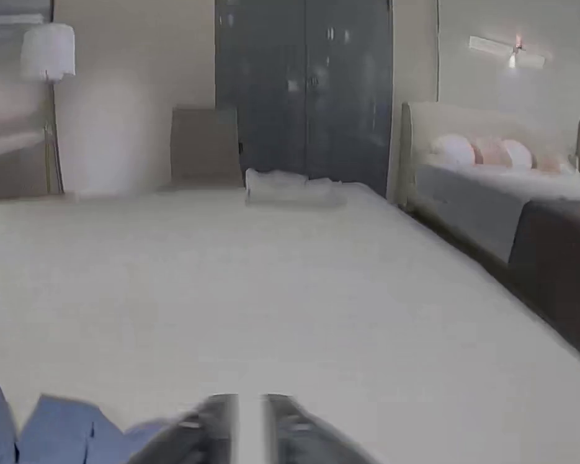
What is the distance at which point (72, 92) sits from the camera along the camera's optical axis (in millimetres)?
2327

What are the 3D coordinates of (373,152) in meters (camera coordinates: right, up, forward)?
(0.720, 0.680, 2.930)

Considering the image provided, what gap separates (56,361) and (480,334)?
1.892 feet

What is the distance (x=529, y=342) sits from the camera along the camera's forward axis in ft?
1.411

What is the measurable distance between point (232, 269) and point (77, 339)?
0.303 meters

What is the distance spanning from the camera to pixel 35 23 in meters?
1.932

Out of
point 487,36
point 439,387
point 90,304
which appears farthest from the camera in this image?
point 487,36

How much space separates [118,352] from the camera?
39.1 centimetres

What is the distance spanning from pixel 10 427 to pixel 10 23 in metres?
2.695

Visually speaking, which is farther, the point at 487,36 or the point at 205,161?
the point at 487,36

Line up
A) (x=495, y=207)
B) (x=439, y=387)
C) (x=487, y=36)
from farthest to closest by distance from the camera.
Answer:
1. (x=487, y=36)
2. (x=495, y=207)
3. (x=439, y=387)

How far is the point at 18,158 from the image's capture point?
6.364 feet

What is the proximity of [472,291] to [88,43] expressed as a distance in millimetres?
3007

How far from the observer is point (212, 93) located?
8.441 ft

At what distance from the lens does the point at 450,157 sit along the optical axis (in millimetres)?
2464

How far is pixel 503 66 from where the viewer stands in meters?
2.765

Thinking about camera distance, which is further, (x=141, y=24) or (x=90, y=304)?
(x=141, y=24)

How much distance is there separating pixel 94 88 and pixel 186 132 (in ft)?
4.086

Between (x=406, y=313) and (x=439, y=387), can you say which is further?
(x=406, y=313)

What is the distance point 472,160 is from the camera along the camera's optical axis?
237.1cm

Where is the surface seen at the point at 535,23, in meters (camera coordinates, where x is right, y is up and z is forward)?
(2.543, 2.119, 2.654)

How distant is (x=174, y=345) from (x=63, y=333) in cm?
17.0

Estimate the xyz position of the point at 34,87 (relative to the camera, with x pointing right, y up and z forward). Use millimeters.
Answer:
(-1894, 1126, 2049)
